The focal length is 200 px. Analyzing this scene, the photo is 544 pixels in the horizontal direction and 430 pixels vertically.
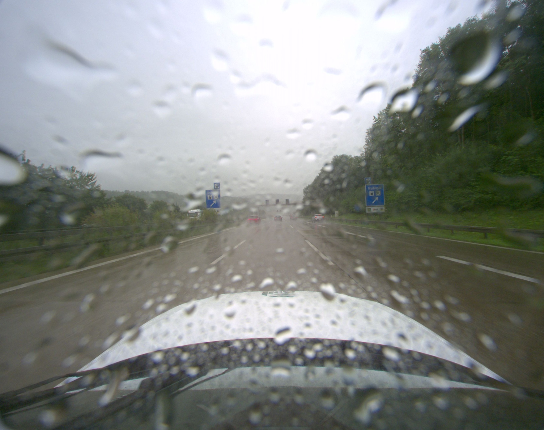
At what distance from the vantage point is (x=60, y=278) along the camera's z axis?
5376 millimetres

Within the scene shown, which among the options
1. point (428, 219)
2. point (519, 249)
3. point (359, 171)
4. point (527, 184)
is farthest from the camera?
point (359, 171)

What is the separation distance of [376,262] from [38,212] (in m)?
40.4

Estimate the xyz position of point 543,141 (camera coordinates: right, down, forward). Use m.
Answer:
(18.17, -4.82, 13.80)

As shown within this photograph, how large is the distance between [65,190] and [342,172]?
1548 inches

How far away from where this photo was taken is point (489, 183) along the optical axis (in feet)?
47.1

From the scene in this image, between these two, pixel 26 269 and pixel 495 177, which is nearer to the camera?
pixel 26 269

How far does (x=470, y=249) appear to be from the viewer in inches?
319

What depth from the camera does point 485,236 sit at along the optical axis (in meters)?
12.3

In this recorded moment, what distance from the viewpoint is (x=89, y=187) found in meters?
34.5

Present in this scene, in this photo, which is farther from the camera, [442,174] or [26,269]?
[442,174]

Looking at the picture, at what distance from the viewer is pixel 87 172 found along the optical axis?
3573 cm

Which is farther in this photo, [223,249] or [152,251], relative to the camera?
[223,249]

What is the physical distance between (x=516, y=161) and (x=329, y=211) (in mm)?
44918

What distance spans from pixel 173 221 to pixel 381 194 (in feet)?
80.3

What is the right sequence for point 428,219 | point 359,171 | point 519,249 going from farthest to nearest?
point 359,171
point 428,219
point 519,249

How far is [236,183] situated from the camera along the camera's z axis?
2774 centimetres

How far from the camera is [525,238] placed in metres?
9.04

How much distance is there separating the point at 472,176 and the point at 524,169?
266 cm

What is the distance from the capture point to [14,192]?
23325mm

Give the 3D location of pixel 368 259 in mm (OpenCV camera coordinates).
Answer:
(3100, 1517, 6787)

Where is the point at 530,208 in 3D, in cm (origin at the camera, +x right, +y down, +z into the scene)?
(1547, -30, 1234)

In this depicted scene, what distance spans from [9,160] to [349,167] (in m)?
42.9
